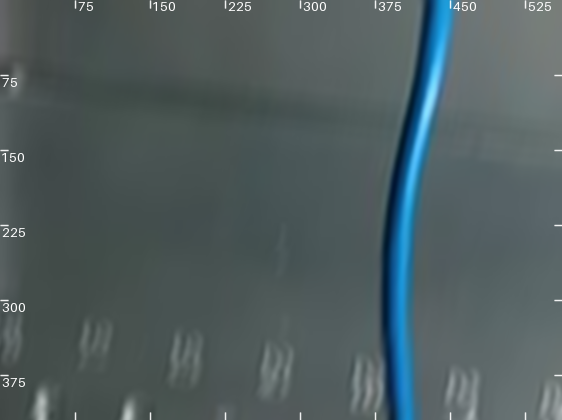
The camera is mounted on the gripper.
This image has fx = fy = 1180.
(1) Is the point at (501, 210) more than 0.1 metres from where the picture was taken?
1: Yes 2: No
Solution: 1
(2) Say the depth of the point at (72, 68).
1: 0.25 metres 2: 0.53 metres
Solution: 1
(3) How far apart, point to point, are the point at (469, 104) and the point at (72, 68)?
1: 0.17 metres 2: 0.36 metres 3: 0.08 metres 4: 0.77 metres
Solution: 3
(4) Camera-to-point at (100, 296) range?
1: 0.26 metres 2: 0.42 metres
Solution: 1
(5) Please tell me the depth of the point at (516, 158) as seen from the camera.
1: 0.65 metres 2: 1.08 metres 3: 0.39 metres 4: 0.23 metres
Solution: 4
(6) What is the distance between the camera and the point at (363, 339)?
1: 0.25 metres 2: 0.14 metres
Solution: 1
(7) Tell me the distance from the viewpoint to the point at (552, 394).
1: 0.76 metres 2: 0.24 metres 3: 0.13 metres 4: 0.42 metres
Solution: 2
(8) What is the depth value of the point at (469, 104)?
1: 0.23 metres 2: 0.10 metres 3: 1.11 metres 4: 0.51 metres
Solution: 1
